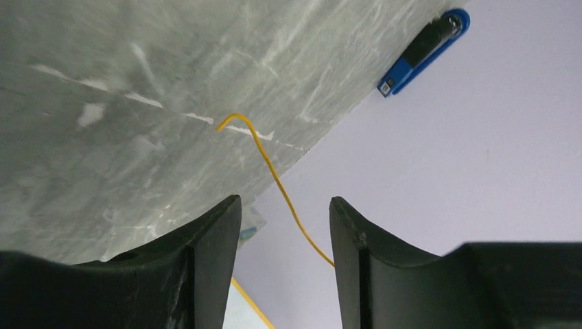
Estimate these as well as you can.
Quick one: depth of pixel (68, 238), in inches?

4.9

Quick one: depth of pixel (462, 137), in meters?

0.502

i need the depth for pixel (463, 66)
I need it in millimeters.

497

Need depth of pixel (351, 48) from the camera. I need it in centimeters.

20.5

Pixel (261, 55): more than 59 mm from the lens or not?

Yes

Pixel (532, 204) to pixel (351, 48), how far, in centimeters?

48.5

